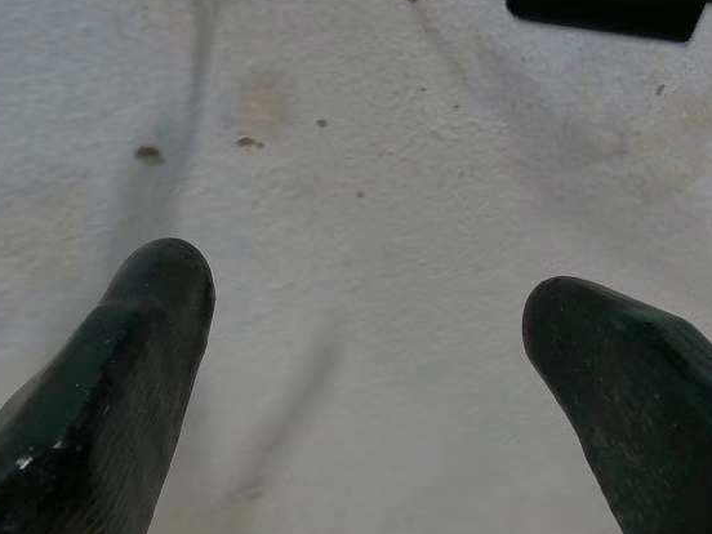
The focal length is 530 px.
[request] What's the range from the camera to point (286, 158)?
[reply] 7.6 in
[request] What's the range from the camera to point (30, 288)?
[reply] 7.3 in
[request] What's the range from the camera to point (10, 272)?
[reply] 7.1 in
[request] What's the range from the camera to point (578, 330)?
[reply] 3.5 in
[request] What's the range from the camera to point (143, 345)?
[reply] 2.7 in
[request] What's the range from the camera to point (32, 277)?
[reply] 7.2 in
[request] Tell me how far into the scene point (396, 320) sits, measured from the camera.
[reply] 9.8 in
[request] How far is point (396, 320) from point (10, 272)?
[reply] 6.3 in
